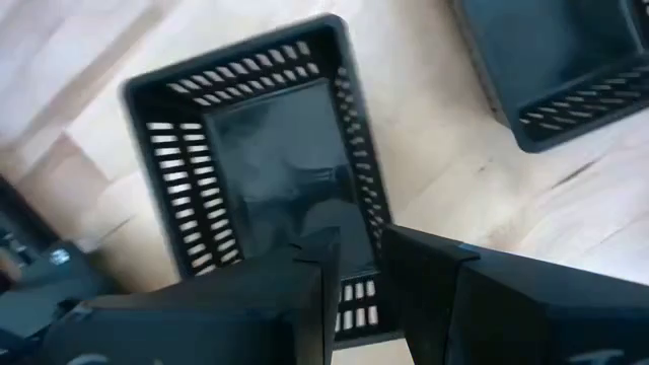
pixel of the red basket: not found
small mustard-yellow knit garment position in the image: no small mustard-yellow knit garment visible
black basket in view: yep
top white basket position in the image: top white basket not found
farther from viewpoint pixel (74, 145) vs pixel (539, 137): pixel (74, 145)
